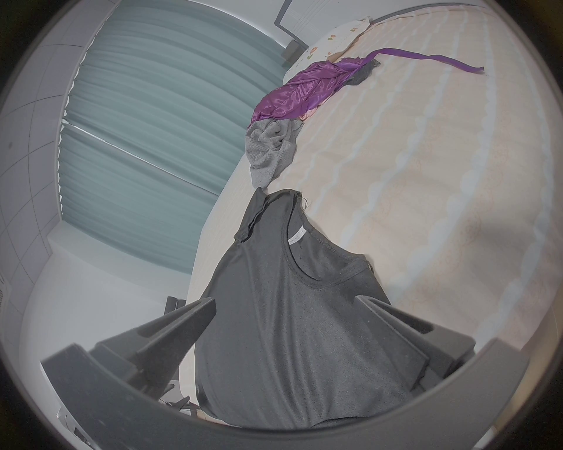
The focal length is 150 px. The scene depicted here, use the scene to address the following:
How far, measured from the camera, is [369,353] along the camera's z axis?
9.1 cm

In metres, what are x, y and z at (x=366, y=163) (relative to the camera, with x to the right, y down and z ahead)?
(0.110, -0.079, 0.172)

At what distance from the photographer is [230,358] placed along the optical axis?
9.31 inches

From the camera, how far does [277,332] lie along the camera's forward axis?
0.18 m

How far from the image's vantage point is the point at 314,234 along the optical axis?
0.20 m

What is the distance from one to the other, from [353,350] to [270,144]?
408 mm

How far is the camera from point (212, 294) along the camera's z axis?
440 millimetres

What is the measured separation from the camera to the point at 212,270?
556 mm

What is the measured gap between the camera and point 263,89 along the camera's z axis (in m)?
1.16

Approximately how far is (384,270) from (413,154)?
0.414ft

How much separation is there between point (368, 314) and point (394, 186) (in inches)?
5.07

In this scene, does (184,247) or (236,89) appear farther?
(184,247)

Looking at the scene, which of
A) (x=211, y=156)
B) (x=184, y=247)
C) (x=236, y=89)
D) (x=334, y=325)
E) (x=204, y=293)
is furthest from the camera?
(x=184, y=247)

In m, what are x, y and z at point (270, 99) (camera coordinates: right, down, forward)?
(-0.034, -0.382, 0.384)

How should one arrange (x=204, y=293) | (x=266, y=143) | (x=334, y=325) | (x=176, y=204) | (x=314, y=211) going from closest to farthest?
(x=334, y=325) < (x=314, y=211) < (x=266, y=143) < (x=204, y=293) < (x=176, y=204)

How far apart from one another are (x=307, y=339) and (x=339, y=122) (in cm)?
35.8

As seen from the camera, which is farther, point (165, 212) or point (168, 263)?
point (168, 263)

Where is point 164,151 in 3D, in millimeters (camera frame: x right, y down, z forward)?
(-1192, -752, 1218)

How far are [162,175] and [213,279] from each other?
1570 millimetres

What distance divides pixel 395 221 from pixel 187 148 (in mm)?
1745

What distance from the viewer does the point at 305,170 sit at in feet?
0.94

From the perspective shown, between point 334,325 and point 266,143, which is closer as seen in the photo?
point 334,325

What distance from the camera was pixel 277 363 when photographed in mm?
155
